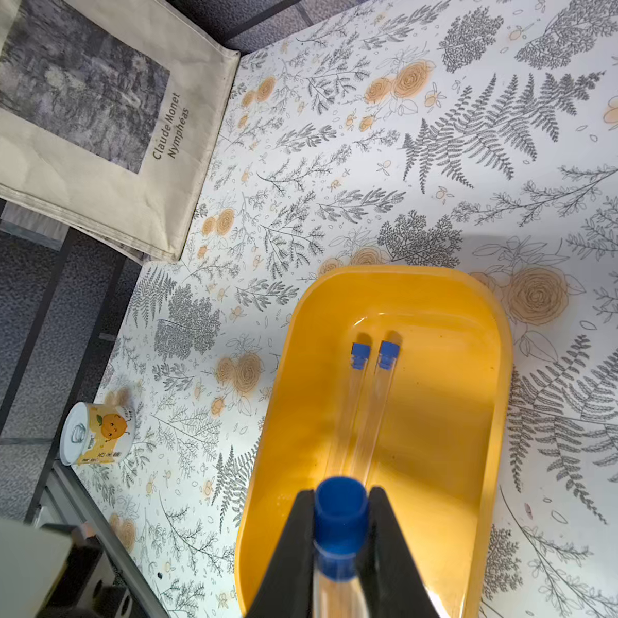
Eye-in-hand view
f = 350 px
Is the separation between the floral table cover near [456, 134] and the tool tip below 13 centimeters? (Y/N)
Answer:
N
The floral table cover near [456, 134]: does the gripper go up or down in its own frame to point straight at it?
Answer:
up
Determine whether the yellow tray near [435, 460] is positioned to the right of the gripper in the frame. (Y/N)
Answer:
Y
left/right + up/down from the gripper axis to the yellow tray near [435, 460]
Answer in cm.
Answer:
right by 7.0 centimeters / down by 11.1 centimeters
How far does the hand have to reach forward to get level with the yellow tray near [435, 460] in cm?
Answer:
11.5 centimeters
